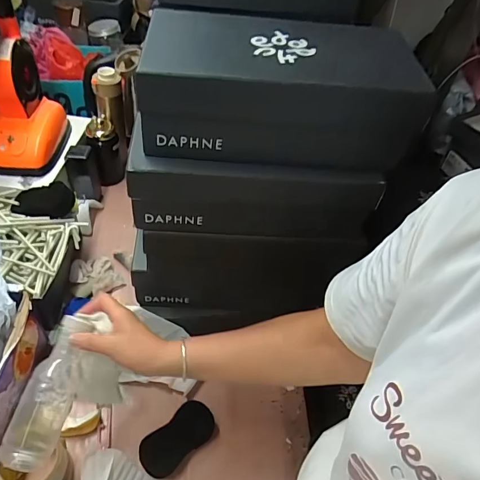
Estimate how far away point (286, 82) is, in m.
0.408
